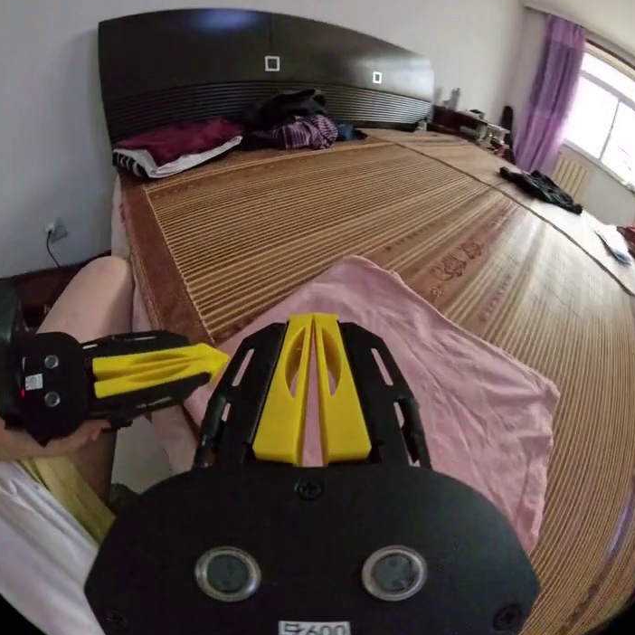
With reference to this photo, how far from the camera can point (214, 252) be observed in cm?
46.8

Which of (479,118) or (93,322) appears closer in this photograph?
(93,322)

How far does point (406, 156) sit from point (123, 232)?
1176mm

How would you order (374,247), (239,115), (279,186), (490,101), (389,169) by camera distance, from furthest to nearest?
(490,101) > (239,115) > (389,169) > (279,186) > (374,247)

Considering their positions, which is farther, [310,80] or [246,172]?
[310,80]

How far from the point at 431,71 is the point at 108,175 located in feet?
9.412

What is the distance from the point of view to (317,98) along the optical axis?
3.326ft

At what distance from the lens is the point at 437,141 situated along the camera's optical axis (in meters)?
1.450

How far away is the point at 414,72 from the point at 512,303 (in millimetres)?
2410

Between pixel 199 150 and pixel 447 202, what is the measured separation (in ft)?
2.862

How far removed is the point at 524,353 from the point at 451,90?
3290 mm

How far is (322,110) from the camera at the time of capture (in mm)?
1039

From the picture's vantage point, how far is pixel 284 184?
0.676 m

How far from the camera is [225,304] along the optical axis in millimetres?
398

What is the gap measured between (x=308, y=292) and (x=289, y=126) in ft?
2.956

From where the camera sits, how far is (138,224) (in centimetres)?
50.4

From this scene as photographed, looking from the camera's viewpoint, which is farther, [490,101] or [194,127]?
[490,101]

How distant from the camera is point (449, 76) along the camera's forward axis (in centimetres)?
179.9

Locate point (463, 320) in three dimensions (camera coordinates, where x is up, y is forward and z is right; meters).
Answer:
(-0.012, 0.430, 0.269)

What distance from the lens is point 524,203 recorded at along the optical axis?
2.843ft

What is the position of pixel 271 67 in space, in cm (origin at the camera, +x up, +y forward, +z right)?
(138.2, 97.5, -24.9)

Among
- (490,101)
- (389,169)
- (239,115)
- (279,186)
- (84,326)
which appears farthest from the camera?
(490,101)

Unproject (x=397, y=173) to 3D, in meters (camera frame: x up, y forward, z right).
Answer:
(0.538, 0.845, 0.311)
